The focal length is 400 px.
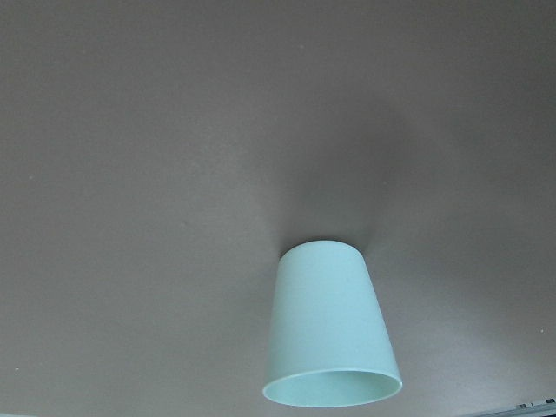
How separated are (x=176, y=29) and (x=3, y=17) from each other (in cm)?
6.4

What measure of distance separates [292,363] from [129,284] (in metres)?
0.155

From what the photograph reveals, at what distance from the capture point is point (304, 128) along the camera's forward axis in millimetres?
191

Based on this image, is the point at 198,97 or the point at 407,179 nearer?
the point at 198,97

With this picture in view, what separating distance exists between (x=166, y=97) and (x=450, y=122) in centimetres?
13.0

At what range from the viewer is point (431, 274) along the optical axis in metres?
0.297

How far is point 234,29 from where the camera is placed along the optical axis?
0.507ft

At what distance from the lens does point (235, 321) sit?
0.359 meters

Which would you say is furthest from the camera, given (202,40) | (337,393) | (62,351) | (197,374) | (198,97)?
(197,374)

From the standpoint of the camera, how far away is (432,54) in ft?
0.533

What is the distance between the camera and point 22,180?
21.7 centimetres

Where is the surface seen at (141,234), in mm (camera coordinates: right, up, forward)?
(-87, -15, 256)

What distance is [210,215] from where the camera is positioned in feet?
0.792

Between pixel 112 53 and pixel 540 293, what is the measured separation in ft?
1.128

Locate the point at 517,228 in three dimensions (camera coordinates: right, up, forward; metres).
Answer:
(0.150, -0.011, 0.254)

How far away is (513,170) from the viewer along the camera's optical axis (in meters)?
0.213

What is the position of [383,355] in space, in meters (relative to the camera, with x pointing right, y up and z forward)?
(0.056, -0.077, 0.215)

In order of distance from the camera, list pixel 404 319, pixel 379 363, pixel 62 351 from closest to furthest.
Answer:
pixel 379 363 → pixel 404 319 → pixel 62 351

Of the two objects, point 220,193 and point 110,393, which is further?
point 110,393

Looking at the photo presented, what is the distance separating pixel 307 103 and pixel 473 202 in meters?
0.121

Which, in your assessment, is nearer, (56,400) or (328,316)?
(328,316)

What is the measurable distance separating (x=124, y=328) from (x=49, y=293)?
7.9 cm

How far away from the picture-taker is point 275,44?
0.523 ft
